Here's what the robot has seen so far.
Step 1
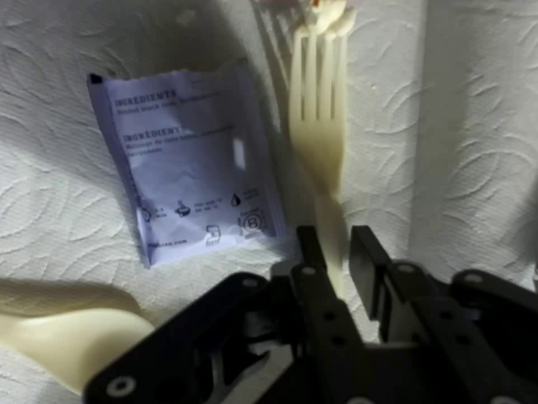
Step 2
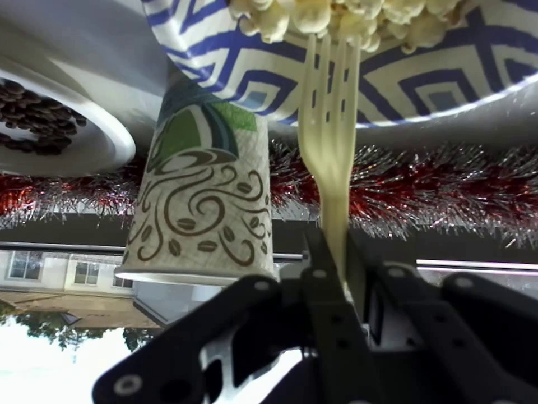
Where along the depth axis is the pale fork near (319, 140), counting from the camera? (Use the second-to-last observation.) ~16.0 cm
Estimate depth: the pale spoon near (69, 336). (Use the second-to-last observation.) ~15.3 cm
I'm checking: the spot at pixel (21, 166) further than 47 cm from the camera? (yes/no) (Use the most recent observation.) no
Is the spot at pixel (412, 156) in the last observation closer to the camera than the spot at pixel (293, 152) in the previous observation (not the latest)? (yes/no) no
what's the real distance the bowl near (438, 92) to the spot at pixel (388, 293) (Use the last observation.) ~10.4 cm
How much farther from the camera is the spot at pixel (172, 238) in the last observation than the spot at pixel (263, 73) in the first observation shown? 2.5 cm
